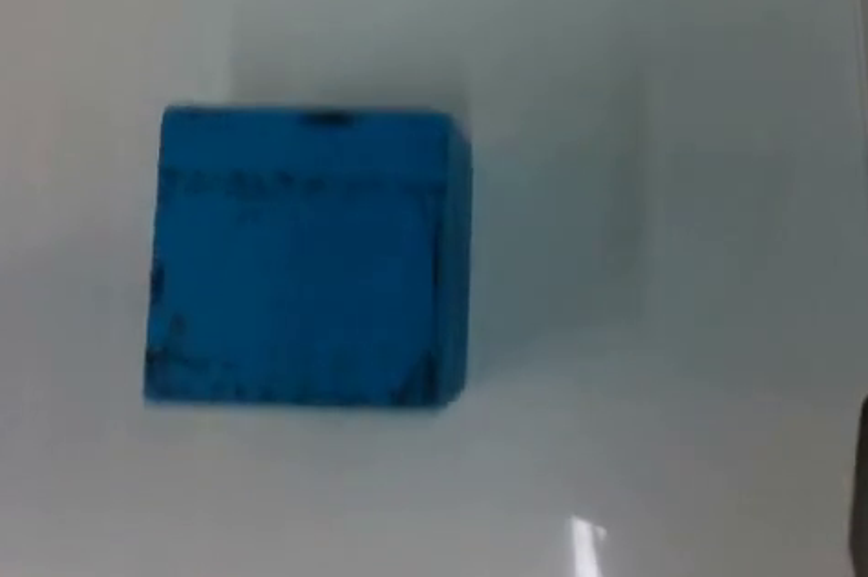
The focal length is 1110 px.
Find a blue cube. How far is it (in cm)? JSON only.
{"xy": [309, 283], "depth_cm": 18.3}
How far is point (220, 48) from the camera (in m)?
0.24
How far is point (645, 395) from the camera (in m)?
0.23
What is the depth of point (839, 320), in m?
0.23
